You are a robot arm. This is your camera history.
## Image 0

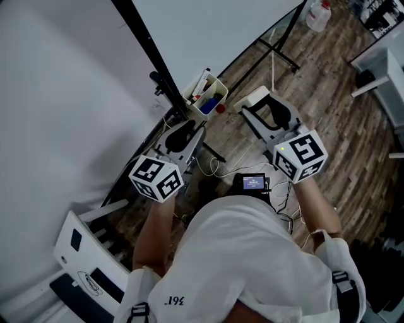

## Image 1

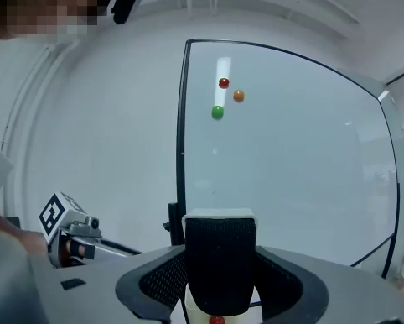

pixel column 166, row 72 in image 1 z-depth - 376 mm
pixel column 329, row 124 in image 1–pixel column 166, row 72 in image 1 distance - 562 mm
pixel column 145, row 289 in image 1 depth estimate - 43 mm
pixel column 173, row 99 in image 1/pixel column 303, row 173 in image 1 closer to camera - pixel column 303, row 173 in image 1
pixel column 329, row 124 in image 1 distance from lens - 304 mm
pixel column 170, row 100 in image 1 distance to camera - 350 mm
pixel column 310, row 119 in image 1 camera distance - 310 mm
